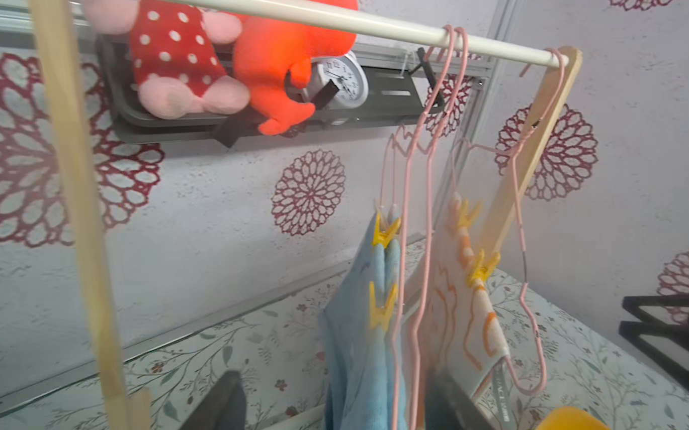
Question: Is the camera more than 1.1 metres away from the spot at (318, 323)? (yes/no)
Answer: No

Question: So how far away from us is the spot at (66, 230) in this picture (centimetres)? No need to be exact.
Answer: Looks like 39 centimetres.

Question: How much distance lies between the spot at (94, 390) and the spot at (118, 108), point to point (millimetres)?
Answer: Roughly 356 millimetres.

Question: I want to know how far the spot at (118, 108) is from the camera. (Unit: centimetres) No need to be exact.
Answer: Estimated at 28 centimetres.

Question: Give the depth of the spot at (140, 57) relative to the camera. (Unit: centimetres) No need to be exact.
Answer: The spot at (140, 57) sits about 27 centimetres away.

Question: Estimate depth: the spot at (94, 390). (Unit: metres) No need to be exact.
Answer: Estimated at 0.44 metres.

